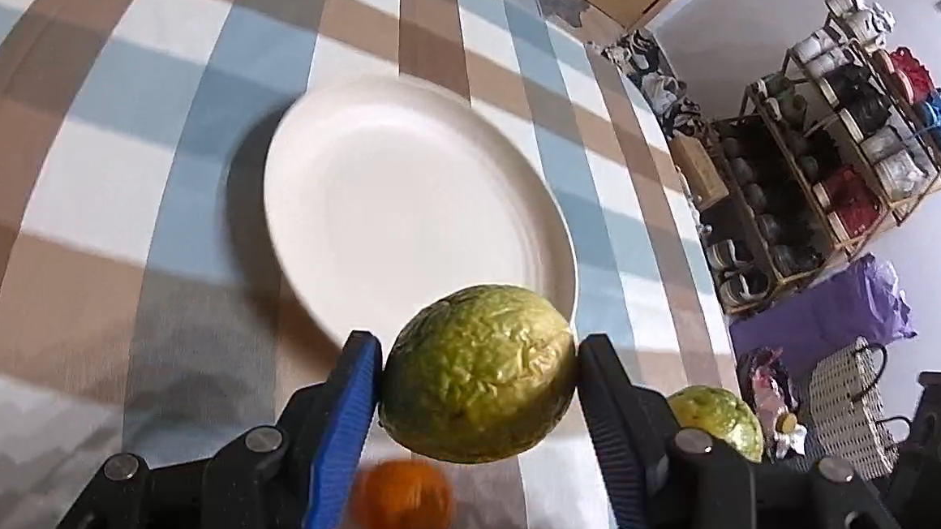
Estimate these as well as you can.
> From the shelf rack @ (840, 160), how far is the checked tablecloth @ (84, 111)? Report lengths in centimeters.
179.1cm or so.
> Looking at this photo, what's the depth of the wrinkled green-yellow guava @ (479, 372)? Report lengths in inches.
I'd say 4.1in.
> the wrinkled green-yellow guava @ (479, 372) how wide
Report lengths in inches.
It's about 1.8in across.
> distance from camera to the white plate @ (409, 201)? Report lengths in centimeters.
It's 29.2cm away.
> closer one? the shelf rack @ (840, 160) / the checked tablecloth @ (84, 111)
Closer: the checked tablecloth
